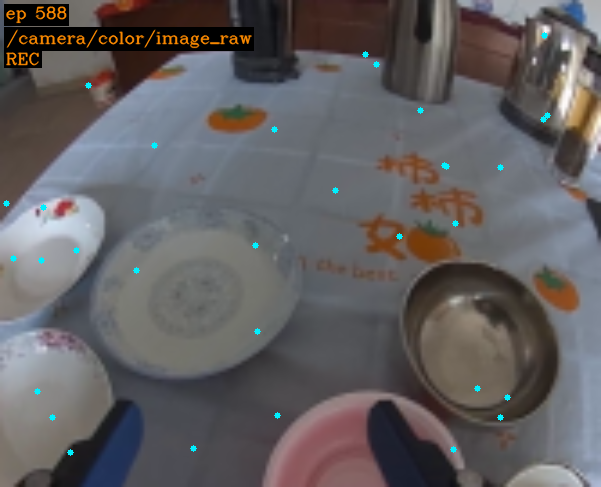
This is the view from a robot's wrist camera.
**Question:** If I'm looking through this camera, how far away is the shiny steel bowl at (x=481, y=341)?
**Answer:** 10.1 inches

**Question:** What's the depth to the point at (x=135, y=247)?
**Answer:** 12.8 inches

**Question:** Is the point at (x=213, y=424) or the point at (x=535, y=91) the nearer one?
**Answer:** The point at (x=213, y=424)

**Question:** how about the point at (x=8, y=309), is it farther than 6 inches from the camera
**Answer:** Yes

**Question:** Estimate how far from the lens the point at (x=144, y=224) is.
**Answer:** 13.0 inches

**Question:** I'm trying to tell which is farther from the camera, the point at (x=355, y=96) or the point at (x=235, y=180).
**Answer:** The point at (x=355, y=96)

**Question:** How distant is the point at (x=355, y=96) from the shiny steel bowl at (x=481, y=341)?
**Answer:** 18.4 inches

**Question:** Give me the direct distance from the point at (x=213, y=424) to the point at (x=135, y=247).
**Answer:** 7.2 inches

